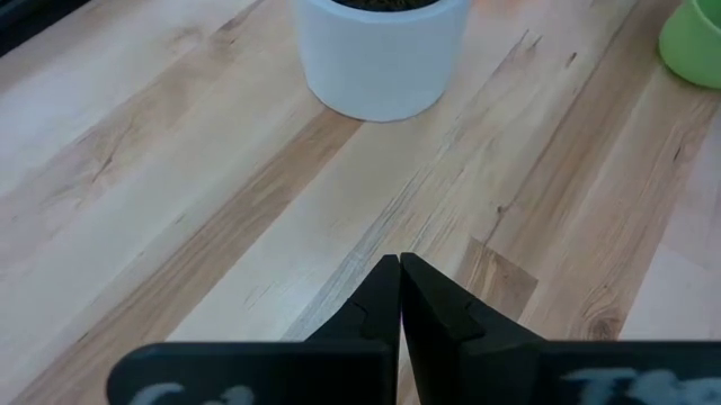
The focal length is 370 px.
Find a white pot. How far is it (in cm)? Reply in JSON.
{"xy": [383, 51], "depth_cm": 17.6}
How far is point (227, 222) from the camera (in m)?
0.197
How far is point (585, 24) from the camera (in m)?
0.263
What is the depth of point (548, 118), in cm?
22.8
